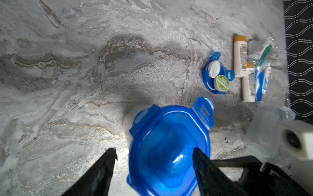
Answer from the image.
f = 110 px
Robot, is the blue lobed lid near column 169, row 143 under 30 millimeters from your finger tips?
Yep.
